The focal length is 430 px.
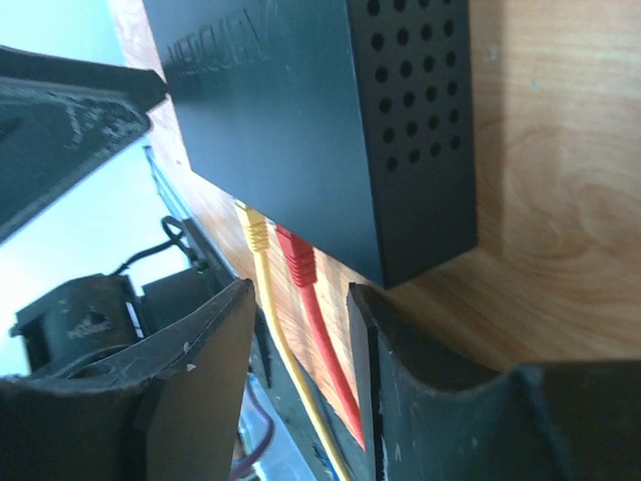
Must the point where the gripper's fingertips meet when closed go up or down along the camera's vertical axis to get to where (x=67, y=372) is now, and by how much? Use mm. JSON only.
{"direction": "down", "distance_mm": 76}

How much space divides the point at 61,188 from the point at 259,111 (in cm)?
7.4

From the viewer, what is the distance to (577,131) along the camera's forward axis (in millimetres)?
65

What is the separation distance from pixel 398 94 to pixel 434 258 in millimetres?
33

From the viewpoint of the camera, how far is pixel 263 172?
12.0cm

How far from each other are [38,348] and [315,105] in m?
0.33

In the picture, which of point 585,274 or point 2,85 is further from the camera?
point 2,85

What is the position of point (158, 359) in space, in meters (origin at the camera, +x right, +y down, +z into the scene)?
(-0.030, 0.022, 0.080)

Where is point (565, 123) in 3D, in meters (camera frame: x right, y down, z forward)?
(0.038, -0.018, 0.067)

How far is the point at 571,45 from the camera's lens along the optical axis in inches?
2.43

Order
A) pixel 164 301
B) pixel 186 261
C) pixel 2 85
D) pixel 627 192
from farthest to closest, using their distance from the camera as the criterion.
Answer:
1. pixel 186 261
2. pixel 164 301
3. pixel 2 85
4. pixel 627 192

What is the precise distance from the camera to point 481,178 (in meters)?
0.09

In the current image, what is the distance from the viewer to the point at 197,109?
162 millimetres

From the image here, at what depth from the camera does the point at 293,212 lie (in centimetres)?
10.9

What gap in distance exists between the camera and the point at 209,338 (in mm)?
92

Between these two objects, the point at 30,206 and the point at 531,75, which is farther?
the point at 30,206

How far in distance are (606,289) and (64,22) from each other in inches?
22.91

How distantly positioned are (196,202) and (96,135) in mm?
259

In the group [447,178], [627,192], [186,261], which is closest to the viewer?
[627,192]

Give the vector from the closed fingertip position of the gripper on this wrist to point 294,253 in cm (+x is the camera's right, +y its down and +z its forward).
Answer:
(-0.3, -1.3, 0.1)

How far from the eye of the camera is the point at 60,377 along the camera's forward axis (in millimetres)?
301

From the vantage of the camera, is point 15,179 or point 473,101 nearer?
point 473,101

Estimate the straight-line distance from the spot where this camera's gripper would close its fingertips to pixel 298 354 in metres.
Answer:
0.12

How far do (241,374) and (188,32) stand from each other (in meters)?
0.11

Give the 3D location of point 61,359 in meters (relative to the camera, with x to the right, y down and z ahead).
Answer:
(-0.185, 0.085, 0.305)

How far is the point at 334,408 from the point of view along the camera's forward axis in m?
0.23

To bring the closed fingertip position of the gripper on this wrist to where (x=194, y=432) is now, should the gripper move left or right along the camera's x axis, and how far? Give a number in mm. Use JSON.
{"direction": "left", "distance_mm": 18}
